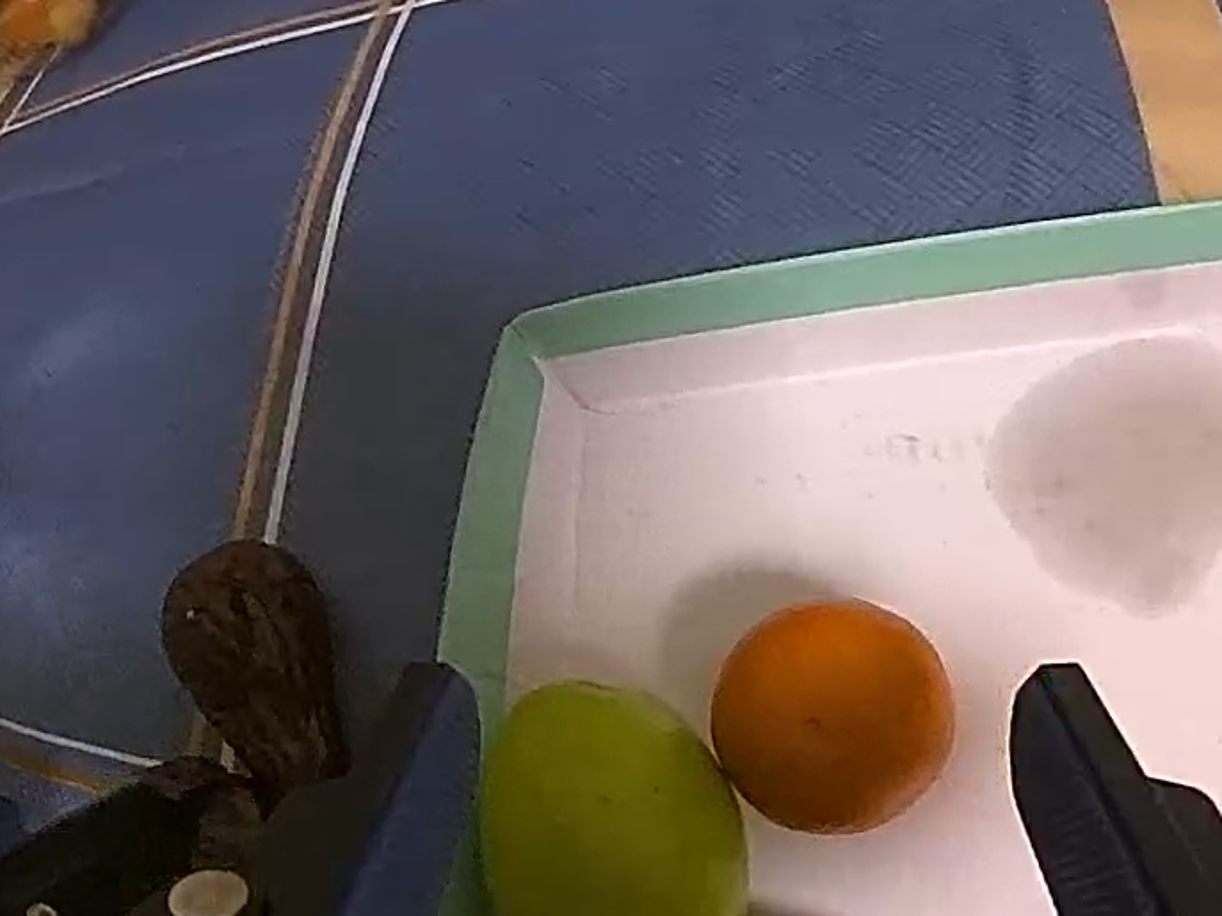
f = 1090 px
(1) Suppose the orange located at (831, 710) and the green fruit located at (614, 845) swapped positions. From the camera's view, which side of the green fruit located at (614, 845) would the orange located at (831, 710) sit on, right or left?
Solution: left
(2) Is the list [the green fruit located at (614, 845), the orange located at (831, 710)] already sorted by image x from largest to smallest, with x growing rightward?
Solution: no
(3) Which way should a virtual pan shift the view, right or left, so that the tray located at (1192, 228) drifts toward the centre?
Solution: right
